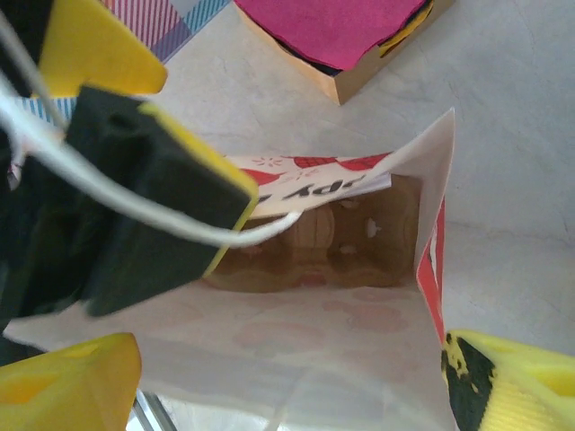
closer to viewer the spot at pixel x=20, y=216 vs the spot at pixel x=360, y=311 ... spot at pixel x=20, y=216
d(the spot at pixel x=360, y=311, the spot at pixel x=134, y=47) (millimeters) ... 324
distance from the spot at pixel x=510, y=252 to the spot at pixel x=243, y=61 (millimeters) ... 402
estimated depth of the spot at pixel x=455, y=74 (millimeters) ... 404
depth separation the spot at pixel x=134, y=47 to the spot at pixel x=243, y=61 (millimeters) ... 316
